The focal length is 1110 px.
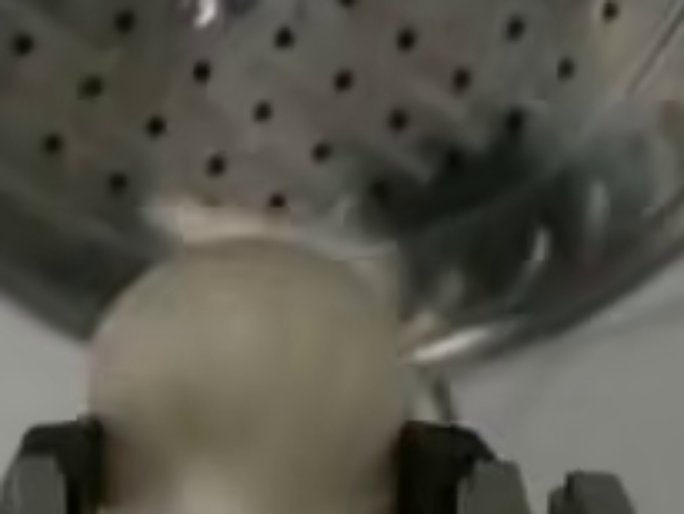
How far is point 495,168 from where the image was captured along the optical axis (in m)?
0.382

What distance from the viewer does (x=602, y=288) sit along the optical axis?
0.336 metres

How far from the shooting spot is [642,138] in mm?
351

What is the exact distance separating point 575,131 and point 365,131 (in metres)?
0.069

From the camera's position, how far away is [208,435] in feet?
0.712

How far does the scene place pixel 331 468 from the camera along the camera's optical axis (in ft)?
0.734

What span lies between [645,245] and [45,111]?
7.30 inches

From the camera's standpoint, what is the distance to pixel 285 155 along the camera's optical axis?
367 millimetres

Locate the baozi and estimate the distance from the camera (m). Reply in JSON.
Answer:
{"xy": [245, 382], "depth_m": 0.218}

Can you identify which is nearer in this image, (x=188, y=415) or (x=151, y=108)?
(x=188, y=415)

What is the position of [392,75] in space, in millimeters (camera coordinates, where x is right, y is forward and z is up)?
(15, 365, 60)

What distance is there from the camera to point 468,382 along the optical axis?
609 mm

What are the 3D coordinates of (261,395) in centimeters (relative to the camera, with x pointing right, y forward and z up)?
(-1.6, 21.9, -2.7)

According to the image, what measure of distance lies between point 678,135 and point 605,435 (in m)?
0.339

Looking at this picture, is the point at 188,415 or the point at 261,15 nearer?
the point at 188,415

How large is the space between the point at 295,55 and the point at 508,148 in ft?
0.262

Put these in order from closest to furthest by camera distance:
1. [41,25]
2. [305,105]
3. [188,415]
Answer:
[188,415]
[41,25]
[305,105]

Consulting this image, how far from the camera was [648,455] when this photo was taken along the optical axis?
66.2cm
